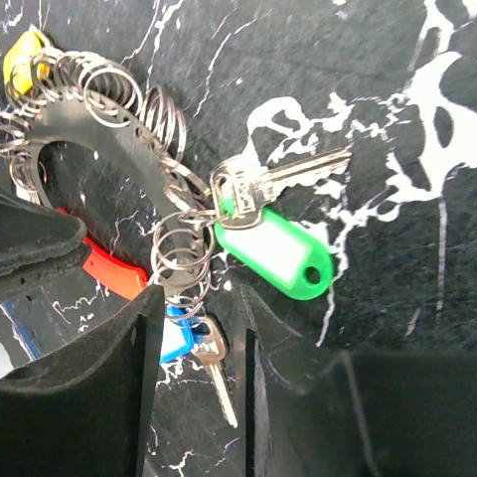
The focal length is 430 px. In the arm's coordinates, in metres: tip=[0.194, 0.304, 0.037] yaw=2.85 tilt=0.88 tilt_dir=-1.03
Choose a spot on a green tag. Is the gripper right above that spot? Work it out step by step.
Green tag: at (274, 247)
Where the gripper would land: (235, 275)
Gap right in the picture ~ 0.022 m
Gap up in the picture ~ 0.018 m
Picture right, in the arm's axes = (cos(yaw), sin(yaw)) = (cos(2.85), sin(2.85)) = (-0.958, 0.287)
Picture up, in the arm's axes = (-sin(yaw), cos(yaw)) = (-0.287, -0.958)
Move = gap right * picture right + gap up * picture up = 0.022 * (-0.958, 0.287) + 0.018 * (-0.287, -0.958) = (-0.026, -0.011) m
New position = tip + move = (0.194, 0.304) + (-0.026, -0.011) = (0.168, 0.293) m
Length of the move = sqrt((-0.026)**2 + (-0.011)**2) = 0.028 m
Lined up (within 0.02 m)? 0.028 >= 0.02, so no
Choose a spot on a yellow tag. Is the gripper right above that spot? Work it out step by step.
Yellow tag: at (32, 42)
Where the gripper would land: (235, 275)
Gap right in the picture ~ -0.120 m
Gap up in the picture ~ 0.091 m
Picture right, in the arm's axes = (cos(yaw), sin(yaw)) = (cos(2.85), sin(2.85)) = (-0.958, 0.287)
Picture up, in the arm's axes = (-sin(yaw), cos(yaw)) = (-0.287, -0.958)
Move = gap right * picture right + gap up * picture up = -0.120 * (-0.958, 0.287) + 0.091 * (-0.287, -0.958) = (0.089, -0.122) m
New position = tip + move = (0.194, 0.304) + (0.089, -0.122) = (0.283, 0.182) m
Length of the move = sqrt(0.089**2 + (-0.122)**2) = 0.151 m
Lined up (within 0.02 m)? 0.151 >= 0.02, so no
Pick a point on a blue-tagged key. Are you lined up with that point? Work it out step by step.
Blue-tagged key: at (178, 338)
Where the gripper would land: (235, 275)
Gap right in the picture ~ -0.029 m
Gap up in the picture ~ -0.037 m
Picture right, in the arm's axes = (cos(yaw), sin(yaw)) = (cos(2.85), sin(2.85)) = (-0.958, 0.287)
Picture up, in the arm's axes = (-sin(yaw), cos(yaw)) = (-0.287, -0.958)
Move = gap right * picture right + gap up * picture up = -0.029 * (-0.958, 0.287) + (-0.037) * (-0.287, -0.958) = (0.038, 0.027) m
New position = tip + move = (0.194, 0.304) + (0.038, 0.027) = (0.232, 0.331) m
Length of the move = sqrt(0.038**2 + 0.027**2) = 0.047 m
Lined up (within 0.02 m)? 0.047 >= 0.02, so no
